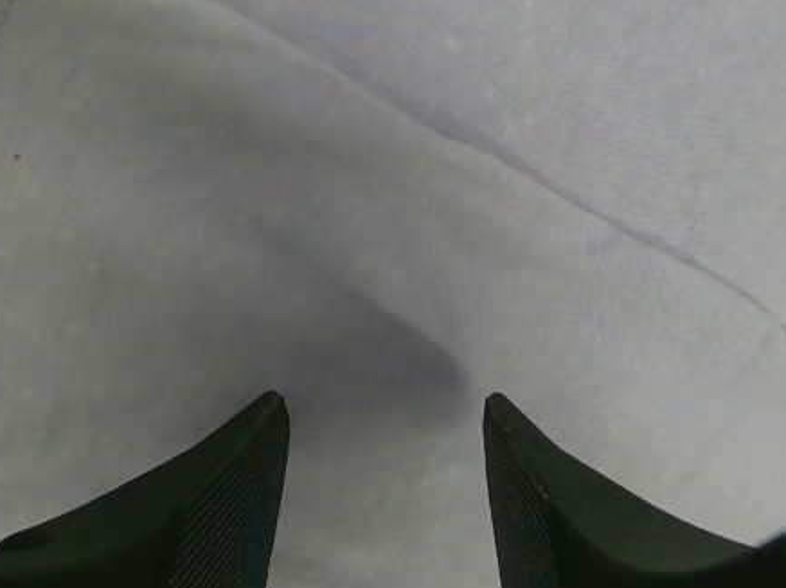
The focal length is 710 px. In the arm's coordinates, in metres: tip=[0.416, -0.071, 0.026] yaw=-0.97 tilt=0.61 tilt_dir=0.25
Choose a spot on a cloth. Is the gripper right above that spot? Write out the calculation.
Cloth: at (616, 155)
Going straight down, the gripper lands at: (373, 394)
Error right in the picture ≈ 0.053 m
Error up in the picture ≈ 0.051 m
Picture right, in the arm's axes = (cos(yaw), sin(yaw)) = (cos(-0.97), sin(-0.97)) = (0.565, -0.825)
Picture up, in the arm's axes = (-sin(yaw), cos(yaw)) = (0.825, 0.565)
Move = error right × picture right + error up × picture up = 0.053 × (0.565, -0.825) + 0.051 × (0.825, 0.565) = (0.072, -0.015) m
Target = tip + move = (0.416, -0.071) + (0.072, -0.015) = (0.488, -0.086) m
Length of the move = √(0.072² + (-0.015)²) = 0.074 m
Lined up (within 0.02 m)? 0.074 ≥ 0.02, so no
